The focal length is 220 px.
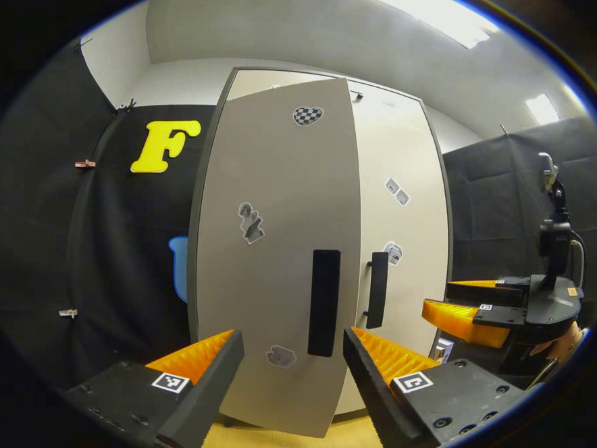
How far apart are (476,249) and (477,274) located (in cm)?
16.4

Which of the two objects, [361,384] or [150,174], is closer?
[361,384]

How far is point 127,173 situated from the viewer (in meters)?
0.76

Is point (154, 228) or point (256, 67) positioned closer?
point (256, 67)

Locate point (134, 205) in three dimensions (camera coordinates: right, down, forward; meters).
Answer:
(-0.734, -0.100, 0.767)

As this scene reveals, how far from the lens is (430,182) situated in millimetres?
422

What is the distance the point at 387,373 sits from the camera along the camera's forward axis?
0.07m

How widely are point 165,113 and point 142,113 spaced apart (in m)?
0.15

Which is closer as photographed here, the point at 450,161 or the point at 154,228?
the point at 154,228

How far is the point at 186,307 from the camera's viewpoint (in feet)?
2.62

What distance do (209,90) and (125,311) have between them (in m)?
1.43

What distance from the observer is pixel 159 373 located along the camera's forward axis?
60 mm

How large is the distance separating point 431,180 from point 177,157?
1023mm

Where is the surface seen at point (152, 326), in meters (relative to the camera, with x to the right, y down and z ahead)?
(-0.661, 0.523, 0.708)

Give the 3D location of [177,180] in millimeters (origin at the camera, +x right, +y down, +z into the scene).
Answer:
(-555, -234, 865)

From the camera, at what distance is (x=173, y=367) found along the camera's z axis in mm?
74

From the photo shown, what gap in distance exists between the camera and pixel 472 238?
0.99 meters

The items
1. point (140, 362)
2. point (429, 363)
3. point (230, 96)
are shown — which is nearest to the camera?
point (429, 363)

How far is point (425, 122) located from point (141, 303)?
1309 millimetres

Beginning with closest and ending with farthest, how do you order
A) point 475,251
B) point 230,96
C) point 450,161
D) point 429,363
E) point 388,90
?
point 429,363 → point 230,96 → point 388,90 → point 475,251 → point 450,161

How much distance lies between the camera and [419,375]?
0.06m

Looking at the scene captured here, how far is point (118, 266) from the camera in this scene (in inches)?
27.35

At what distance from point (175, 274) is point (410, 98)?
1.17 metres
